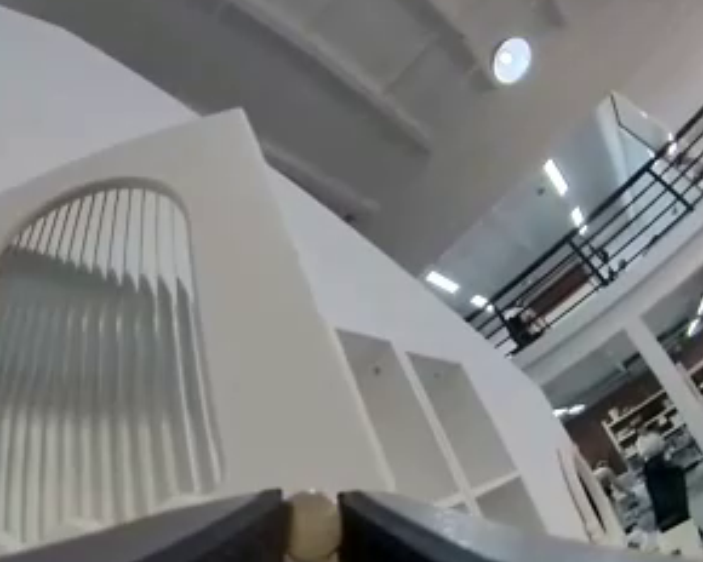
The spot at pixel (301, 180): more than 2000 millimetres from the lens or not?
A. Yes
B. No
A
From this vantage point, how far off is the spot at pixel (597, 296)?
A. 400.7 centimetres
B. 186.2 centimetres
A
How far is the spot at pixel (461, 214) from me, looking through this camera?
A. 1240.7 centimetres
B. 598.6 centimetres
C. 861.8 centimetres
B
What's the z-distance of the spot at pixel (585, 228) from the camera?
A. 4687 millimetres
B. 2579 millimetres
A
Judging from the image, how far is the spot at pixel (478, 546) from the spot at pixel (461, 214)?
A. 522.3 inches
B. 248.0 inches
B
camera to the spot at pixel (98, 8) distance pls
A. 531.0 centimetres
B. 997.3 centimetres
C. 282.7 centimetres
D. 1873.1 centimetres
C
